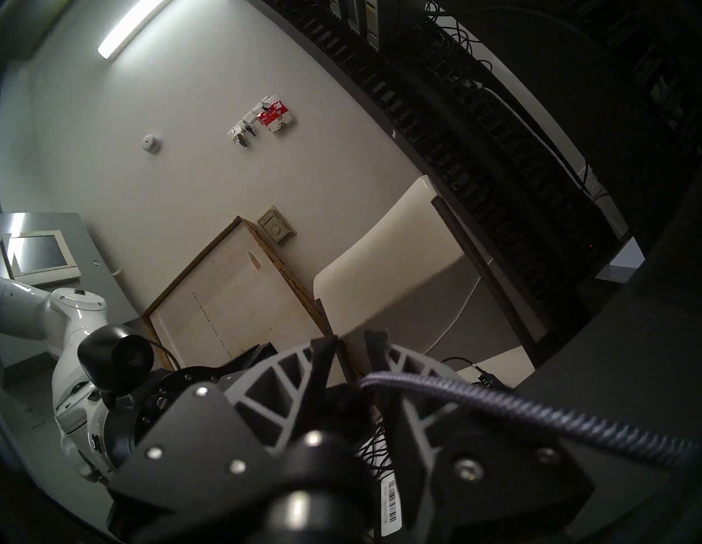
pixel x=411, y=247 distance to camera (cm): 64.7
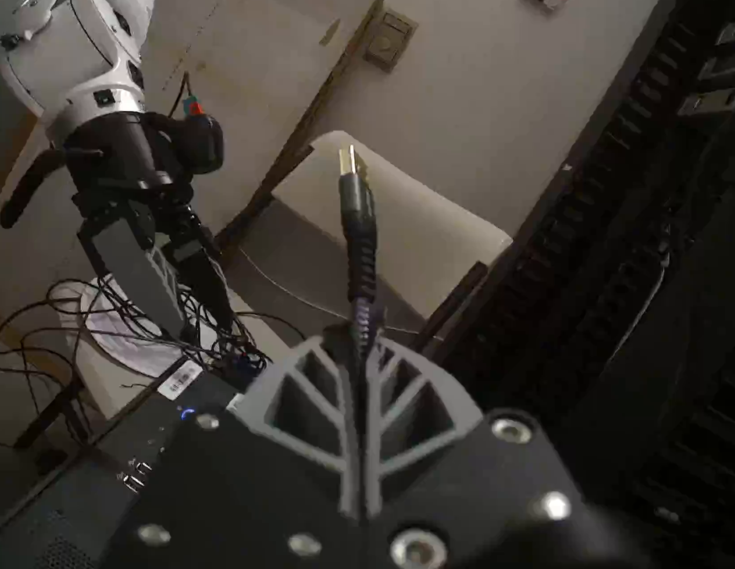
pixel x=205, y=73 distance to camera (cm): 93.9
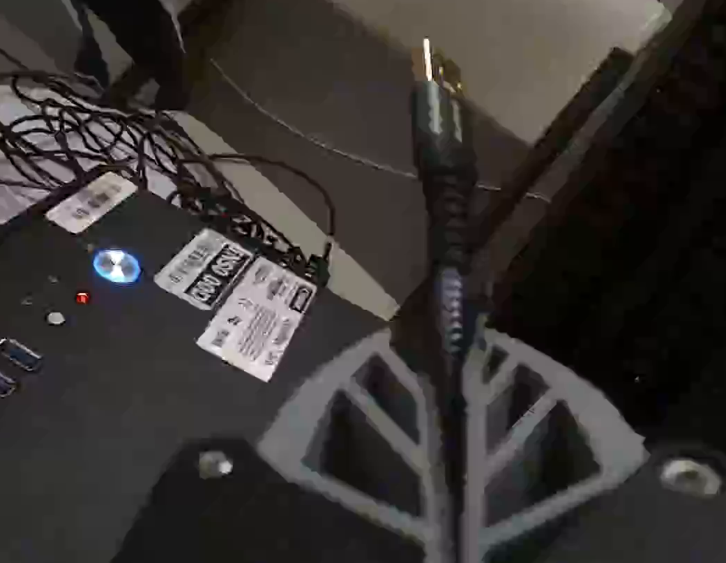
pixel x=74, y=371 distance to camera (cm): 22.7
